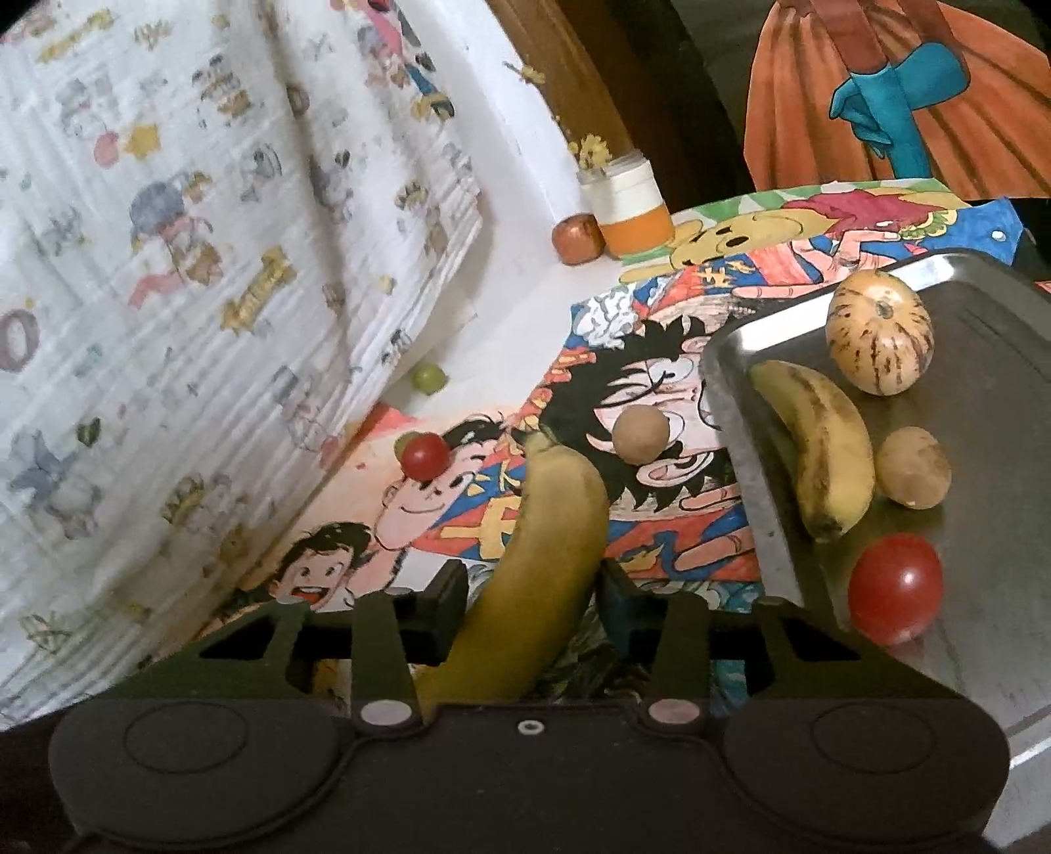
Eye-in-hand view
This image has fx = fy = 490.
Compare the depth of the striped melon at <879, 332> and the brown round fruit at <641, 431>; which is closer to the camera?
the striped melon
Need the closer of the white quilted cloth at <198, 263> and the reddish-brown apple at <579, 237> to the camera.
the white quilted cloth
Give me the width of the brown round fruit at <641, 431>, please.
about 0.027 m
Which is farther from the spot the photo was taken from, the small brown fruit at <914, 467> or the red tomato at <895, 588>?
the small brown fruit
